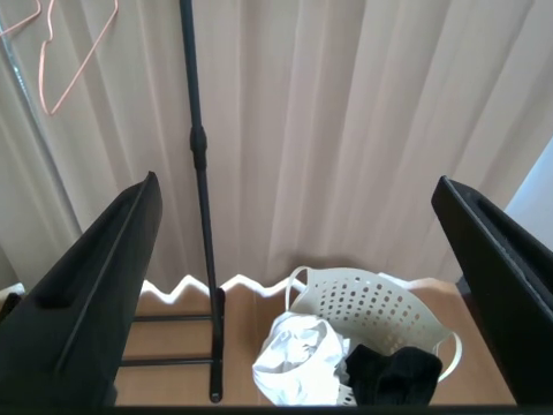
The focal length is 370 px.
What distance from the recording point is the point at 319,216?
1.252 meters

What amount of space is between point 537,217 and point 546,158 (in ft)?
0.586

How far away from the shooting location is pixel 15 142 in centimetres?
99.6

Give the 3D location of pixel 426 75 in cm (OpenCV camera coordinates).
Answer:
(36.8, -32.4, 92.9)

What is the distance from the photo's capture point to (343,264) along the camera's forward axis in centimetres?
147.2

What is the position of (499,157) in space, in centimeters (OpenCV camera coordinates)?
(67.7, -15.2, 115.2)

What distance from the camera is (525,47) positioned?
2.962 ft

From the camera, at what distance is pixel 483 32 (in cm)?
86.7

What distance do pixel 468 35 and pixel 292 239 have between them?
801 mm

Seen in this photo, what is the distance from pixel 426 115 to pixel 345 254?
607 millimetres

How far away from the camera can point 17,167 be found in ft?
3.465

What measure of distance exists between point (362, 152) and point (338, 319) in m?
0.613

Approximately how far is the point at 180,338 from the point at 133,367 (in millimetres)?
176

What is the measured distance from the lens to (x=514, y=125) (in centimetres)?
106.8

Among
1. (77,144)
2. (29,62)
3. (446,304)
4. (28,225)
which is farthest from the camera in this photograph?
(446,304)

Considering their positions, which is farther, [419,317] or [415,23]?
[419,317]

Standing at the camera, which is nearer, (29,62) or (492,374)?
(29,62)

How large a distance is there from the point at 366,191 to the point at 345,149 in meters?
0.206

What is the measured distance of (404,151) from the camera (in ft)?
3.589

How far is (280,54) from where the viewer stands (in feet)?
2.835

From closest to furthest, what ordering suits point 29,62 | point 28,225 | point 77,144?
1. point 29,62
2. point 77,144
3. point 28,225

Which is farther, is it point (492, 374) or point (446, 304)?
point (446, 304)

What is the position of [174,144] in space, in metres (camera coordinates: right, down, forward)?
(-0.286, -0.176, 1.051)
